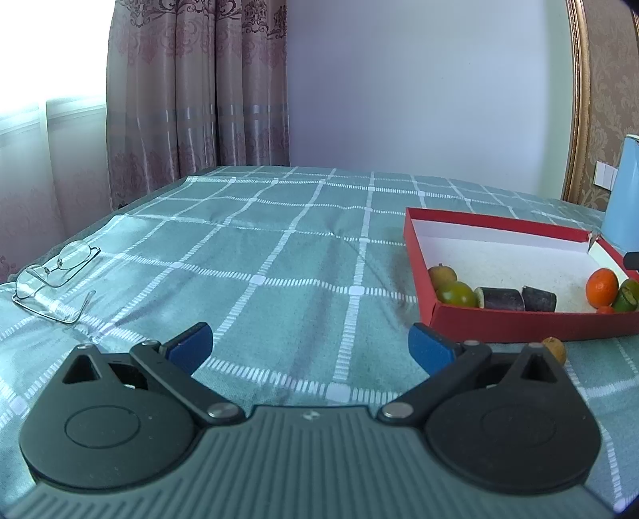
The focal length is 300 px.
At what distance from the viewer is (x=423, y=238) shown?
33.1 cm

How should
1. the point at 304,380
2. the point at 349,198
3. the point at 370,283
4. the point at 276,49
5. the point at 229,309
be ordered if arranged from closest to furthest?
the point at 304,380 → the point at 229,309 → the point at 370,283 → the point at 349,198 → the point at 276,49

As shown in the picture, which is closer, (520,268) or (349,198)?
(520,268)

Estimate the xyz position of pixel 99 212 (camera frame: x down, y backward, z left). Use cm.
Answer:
(-11.7, -70.9, 62.4)

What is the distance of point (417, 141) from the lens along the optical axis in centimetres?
106.0

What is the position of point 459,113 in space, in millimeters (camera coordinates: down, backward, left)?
(-523, -934, -557)

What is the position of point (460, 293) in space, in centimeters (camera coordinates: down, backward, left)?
(2.8, -18.7, -10.3)

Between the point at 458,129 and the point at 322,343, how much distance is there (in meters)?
1.084

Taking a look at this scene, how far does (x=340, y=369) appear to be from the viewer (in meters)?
0.169

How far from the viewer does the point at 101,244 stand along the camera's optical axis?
31.5 cm

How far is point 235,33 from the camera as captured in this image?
2.632 ft

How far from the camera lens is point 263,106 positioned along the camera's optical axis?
1150 mm

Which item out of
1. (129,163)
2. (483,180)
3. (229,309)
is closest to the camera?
(229,309)

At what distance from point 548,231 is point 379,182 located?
33.5cm

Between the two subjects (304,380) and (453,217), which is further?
(453,217)

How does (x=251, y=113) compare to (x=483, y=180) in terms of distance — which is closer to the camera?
(x=483, y=180)

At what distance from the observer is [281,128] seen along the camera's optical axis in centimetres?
127.3

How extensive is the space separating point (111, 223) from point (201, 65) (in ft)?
2.125

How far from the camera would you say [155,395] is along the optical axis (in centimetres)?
6.0

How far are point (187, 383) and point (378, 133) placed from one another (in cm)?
120.5

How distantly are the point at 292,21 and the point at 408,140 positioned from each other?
0.751 metres

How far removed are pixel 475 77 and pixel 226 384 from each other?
3.926ft

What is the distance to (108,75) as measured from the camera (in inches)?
20.30
